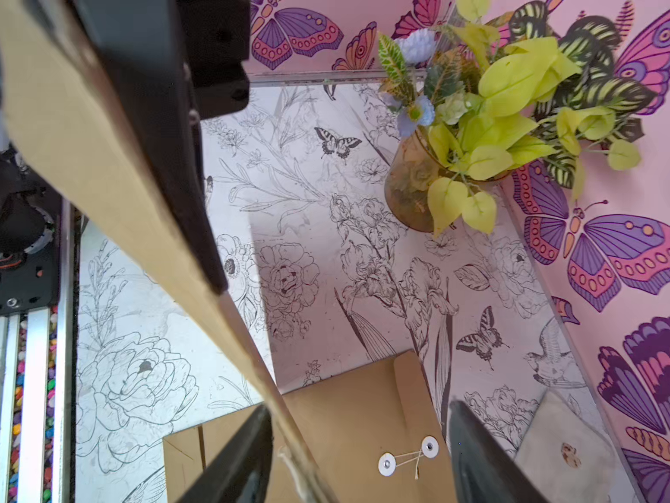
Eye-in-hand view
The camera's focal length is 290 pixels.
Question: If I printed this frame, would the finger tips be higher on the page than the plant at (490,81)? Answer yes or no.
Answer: No.

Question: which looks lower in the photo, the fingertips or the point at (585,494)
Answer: The point at (585,494).

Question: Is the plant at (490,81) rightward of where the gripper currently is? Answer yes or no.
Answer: Yes.

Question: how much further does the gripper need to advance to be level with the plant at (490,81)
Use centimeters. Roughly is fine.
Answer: 29

